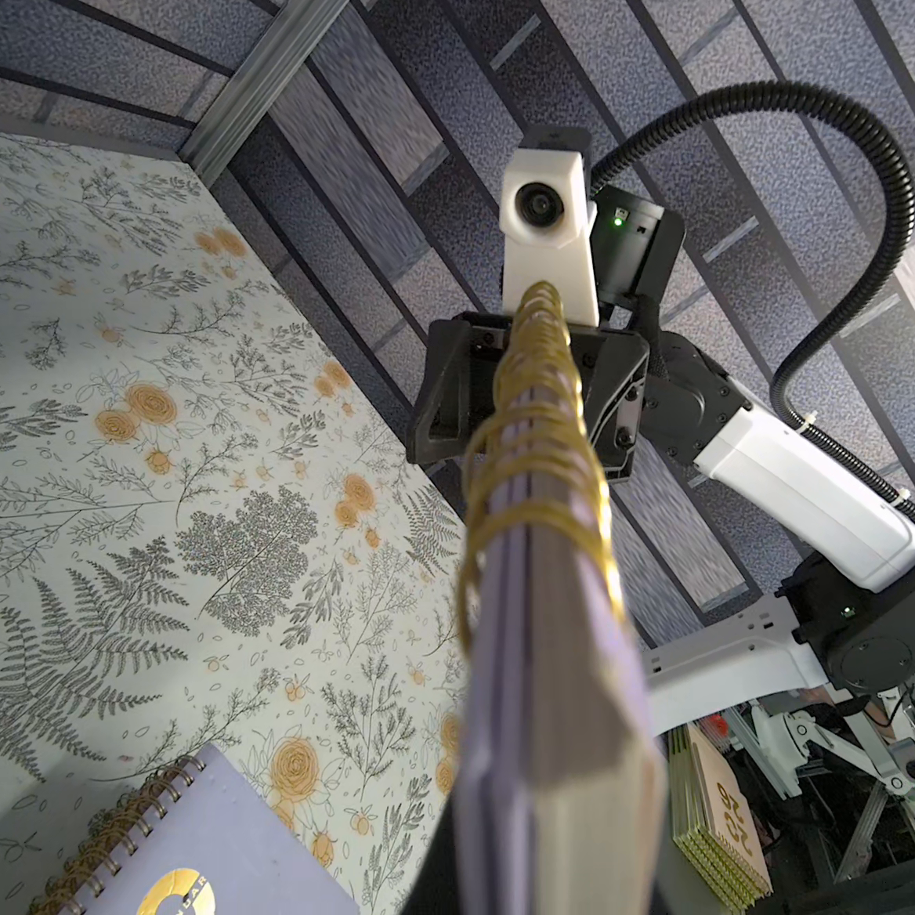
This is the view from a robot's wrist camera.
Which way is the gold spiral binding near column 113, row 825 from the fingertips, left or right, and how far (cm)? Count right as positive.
-21.5
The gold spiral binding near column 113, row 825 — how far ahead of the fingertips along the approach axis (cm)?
9.8
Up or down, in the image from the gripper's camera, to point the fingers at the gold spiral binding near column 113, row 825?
down
